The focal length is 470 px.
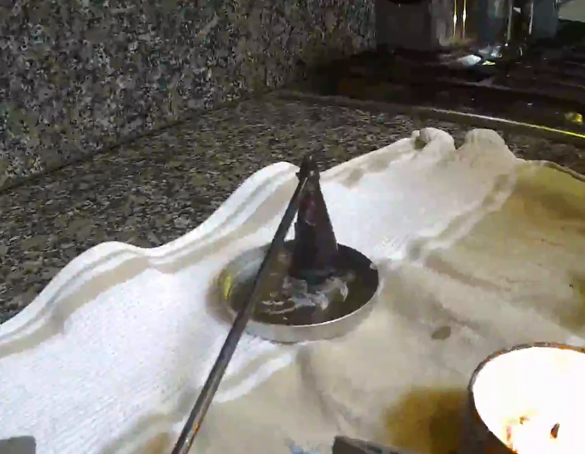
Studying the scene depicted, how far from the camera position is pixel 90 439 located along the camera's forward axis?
0.534ft

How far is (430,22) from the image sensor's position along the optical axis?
58.9 centimetres

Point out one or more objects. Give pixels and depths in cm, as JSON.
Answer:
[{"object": "dark metal snuffer", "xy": [316, 238], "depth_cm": 24.9}, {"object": "small patterned bowl candle", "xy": [564, 424], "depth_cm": 13.6}]

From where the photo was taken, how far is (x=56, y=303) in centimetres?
23.8

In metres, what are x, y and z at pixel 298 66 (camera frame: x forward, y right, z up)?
(0.756, 0.013, 0.243)

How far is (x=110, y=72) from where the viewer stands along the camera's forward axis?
516 millimetres

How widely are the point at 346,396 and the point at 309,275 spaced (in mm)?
85

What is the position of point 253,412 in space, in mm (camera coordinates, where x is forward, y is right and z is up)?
(177, -12, -72)

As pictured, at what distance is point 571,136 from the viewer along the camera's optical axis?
46.2 cm

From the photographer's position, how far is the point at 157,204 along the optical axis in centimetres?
38.2

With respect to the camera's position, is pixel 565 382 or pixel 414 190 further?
pixel 414 190

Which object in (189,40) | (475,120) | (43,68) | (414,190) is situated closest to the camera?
(414,190)

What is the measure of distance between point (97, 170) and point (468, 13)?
1.485 ft

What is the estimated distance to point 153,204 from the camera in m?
0.383

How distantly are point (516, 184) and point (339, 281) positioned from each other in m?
0.181

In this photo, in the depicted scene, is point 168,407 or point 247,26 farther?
point 247,26

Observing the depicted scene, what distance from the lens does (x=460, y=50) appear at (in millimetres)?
602

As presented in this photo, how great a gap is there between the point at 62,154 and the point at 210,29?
252 millimetres
